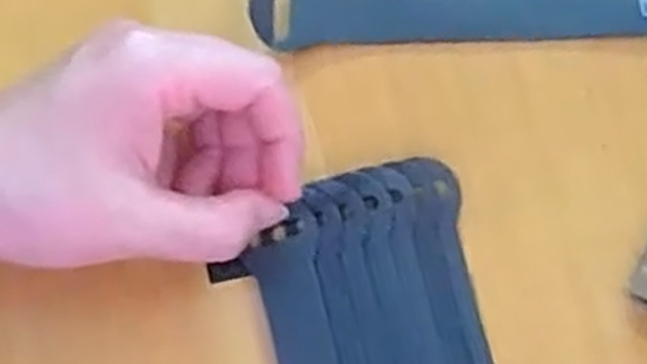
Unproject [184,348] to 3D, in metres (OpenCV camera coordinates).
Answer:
(-0.046, 0.055, 0.337)

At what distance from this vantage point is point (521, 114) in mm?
345

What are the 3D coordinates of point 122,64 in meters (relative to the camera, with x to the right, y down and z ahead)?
(-0.057, -0.033, 0.294)

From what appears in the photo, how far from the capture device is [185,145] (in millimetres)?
341

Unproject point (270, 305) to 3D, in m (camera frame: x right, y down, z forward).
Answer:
(-0.017, 0.040, 0.332)

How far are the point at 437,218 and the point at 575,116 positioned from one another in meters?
0.06

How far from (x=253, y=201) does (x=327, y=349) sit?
5.3 centimetres

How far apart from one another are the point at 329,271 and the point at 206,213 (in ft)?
0.15

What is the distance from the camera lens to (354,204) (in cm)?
33.3

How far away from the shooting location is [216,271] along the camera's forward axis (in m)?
0.33

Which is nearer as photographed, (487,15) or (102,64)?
(102,64)

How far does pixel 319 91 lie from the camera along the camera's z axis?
353 millimetres

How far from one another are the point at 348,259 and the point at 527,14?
0.357 feet

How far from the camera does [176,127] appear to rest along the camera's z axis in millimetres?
346

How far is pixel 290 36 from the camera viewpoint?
1.167 ft

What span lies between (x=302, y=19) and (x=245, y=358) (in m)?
0.12

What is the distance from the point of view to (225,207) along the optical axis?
31.3cm

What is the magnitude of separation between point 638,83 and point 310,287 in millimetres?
131

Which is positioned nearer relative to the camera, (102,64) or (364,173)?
(102,64)

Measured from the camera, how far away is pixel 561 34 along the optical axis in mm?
355
